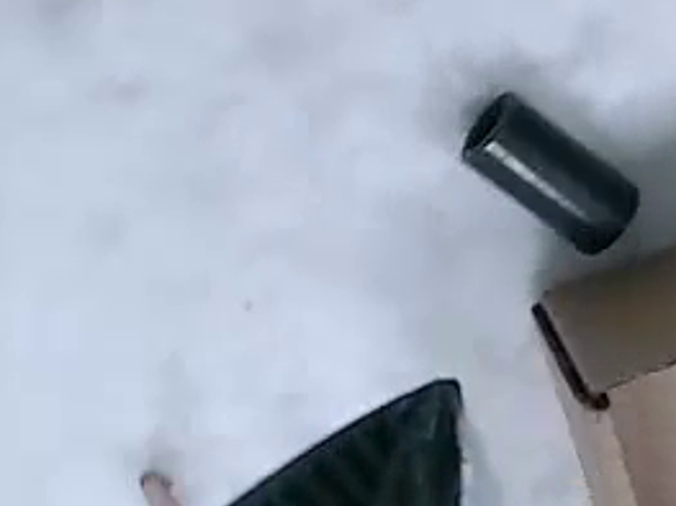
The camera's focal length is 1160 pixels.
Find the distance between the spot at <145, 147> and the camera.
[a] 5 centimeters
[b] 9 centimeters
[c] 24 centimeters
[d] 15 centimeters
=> c
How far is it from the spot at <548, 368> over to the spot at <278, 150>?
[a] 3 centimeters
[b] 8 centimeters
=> b
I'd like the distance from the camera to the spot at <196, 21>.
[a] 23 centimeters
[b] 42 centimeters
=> a
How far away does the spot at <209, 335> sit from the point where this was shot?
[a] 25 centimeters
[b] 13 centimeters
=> a
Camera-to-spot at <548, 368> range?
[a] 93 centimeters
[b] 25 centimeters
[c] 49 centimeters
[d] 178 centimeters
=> b
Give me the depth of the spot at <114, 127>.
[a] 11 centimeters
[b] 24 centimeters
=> b
